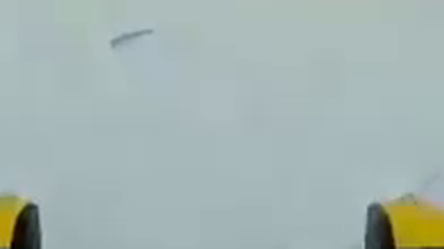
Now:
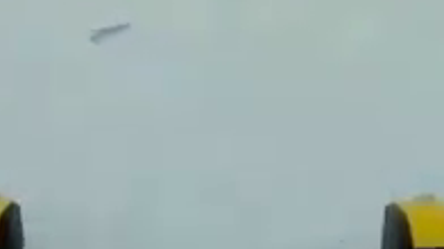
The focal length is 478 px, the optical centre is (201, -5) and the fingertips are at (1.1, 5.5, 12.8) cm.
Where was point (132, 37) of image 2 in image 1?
[142, 41]
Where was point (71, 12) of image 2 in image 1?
[80, 18]
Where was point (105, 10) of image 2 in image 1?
[113, 14]
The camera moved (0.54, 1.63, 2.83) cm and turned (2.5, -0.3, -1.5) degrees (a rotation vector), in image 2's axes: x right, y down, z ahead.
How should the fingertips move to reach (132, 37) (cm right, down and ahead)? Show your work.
Same point in image 1: (142, 41)
Lens distortion: small
Without the rotation = (142, 41) rotated by (-2.5, 0.3, 1.5) degrees = (143, 61)
Parallax in y = 61 - 37 = 24 px
Pixels from centre = 61 - (-5) = 66 px
Depth = (focal length * move down - pixels from centre * move ahead) / parallax = (478 * 1.63 - 66 * 2.83) / 24 = (779.14 - 186.78) / 24 = 592.36 / 24 = 24.7 cm
Right of the camera = (x - centre x) * depth / focal length = (132 - 201) * 24.7 / 478 = -3.6 cm
Down from the camera = (y - centre y) * depth / focal length = (37 - (-5)) * 24.7 / 478 = 2.2 cm
From the fingertips = (right, down, depth) - fingertips = (-3.6, 2.2, 24.7) - (1.1, 5.5, 12.8) = (-4.7, -3.3, 11.9) cm
Is that point where the fingertips would close? no
